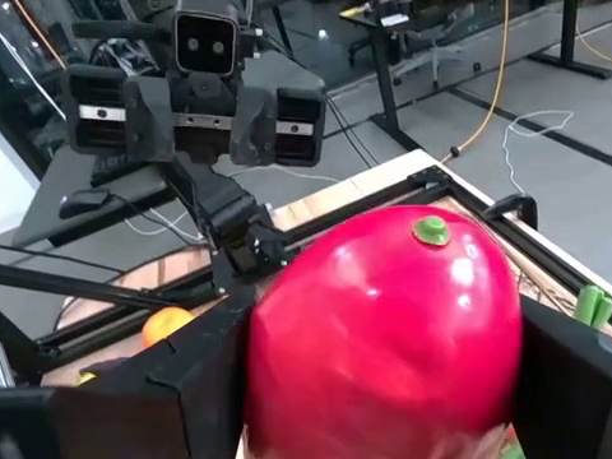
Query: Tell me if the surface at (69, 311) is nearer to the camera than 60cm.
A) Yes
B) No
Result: B)
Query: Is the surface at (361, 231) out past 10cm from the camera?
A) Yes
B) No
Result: B)
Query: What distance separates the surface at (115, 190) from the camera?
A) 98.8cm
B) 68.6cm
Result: A)
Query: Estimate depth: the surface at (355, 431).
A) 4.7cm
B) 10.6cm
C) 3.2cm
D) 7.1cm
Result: D)
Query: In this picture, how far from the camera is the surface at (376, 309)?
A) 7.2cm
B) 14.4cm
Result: A)
